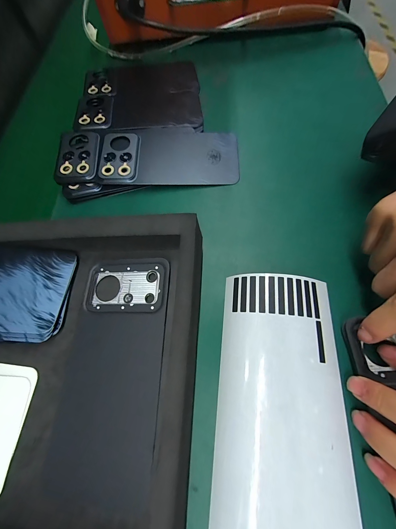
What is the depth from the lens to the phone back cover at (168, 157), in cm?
25.4
